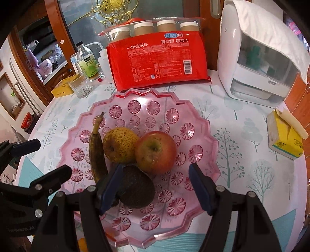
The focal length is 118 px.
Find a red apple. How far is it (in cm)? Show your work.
Location: (155, 152)
Opposite edges: (155, 131), (156, 174)
Size in the image = sqrt((156 - 155)**2 + (174 - 131)**2) = 43 px
Real size ~ 6.3 cm
Distance = focal length * real size / size in the image = 118 * 6.3 / 43 = 17.3 cm
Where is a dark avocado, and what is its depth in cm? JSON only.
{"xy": [136, 189], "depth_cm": 13.9}
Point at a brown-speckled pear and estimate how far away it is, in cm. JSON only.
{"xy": [119, 144], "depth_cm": 18.0}
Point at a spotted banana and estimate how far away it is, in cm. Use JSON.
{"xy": [96, 151], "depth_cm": 18.5}
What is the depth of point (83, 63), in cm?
36.1
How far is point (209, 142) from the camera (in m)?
0.160
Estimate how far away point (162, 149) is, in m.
0.159
